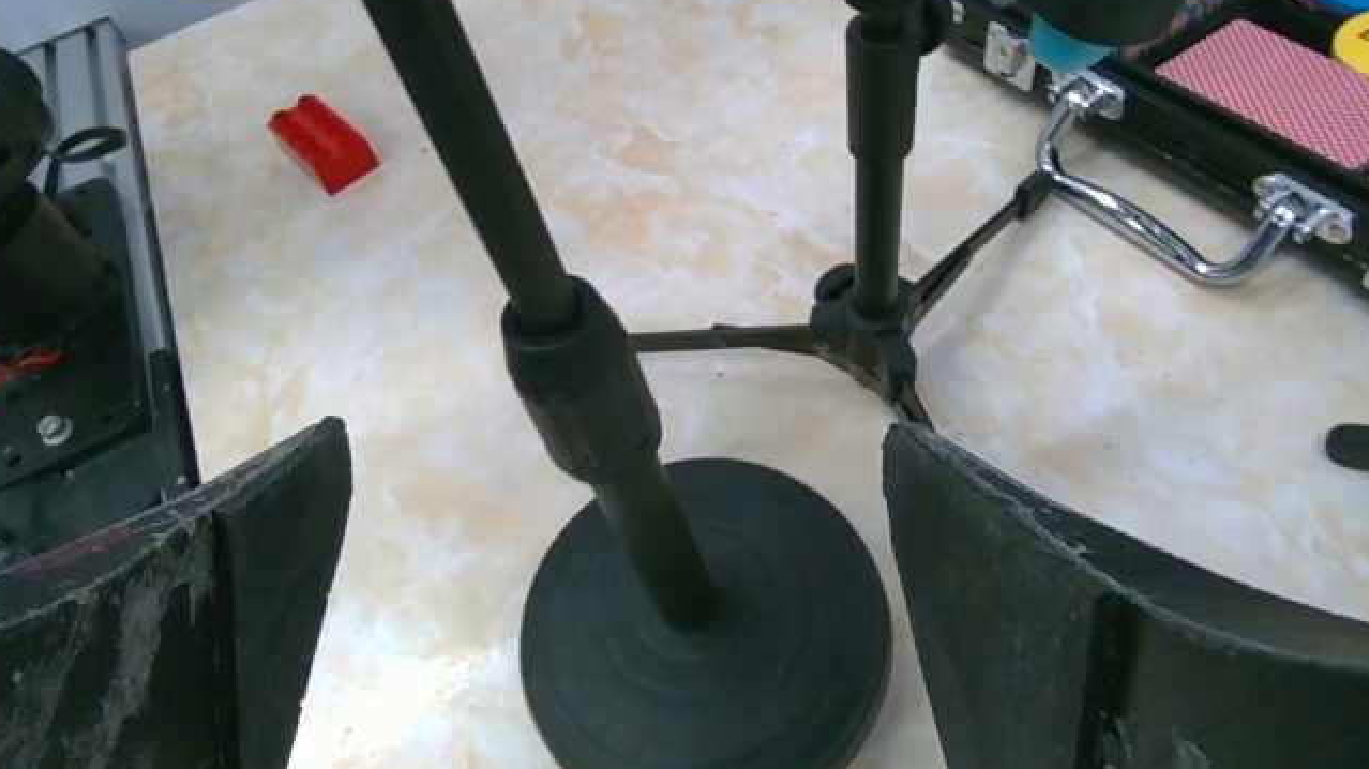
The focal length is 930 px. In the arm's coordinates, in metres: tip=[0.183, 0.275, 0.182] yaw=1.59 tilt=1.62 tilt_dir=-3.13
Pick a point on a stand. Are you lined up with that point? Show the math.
Stand: pixel (705, 628)
Where the gripper would land if lowered straight down: (713, 758)
Offset right in the picture ≈ 0.000 m
Offset up in the picture ≈ 0.036 m
Picture right, in the arm's axes = (cos(yaw), sin(yaw)) = (cos(1.59), sin(1.59)) = (-0.019, 1.000)
Picture up, in the arm's axes = (-sin(yaw), cos(yaw)) = (-1.000, -0.019)
Move = offset right × picture right + offset up × picture up = 0.000 × (-0.019, 1.000) + 0.036 × (-1.000, -0.019) = (-0.036, -0.001) m
Goal = tip + move = (0.183, 0.275) + (-0.036, -0.001) = (0.147, 0.274) m
Length of the move = √((-0.036)² + (-0.001)²) = 0.036 m
Lined up (within 0.02 m)? 0.036 ≥ 0.02, so no
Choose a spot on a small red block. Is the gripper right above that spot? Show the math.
Small red block: pixel (322, 142)
Where the gripper would land if lowered straight down: (713, 758)
Offset right in the picture ≈ -0.188 m
Offset up in the picture ≈ 0.312 m
Picture right, in the arm's axes = (cos(yaw), sin(yaw)) = (cos(1.59), sin(1.59)) = (-0.019, 1.000)
Picture up, in the arm's axes = (-sin(yaw), cos(yaw)) = (-1.000, -0.019)
Move = offset right × picture right + offset up × picture up = -0.188 × (-0.019, 1.000) + 0.312 × (-1.000, -0.019) = (-0.308, -0.194) m
Goal = tip + move = (0.183, 0.275) + (-0.308, -0.194) = (-0.125, 0.081) m
Length of the move = √((-0.308)² + (-0.194)²) = 0.364 m
Lined up (within 0.02 m)? 0.364 ≥ 0.02, so no
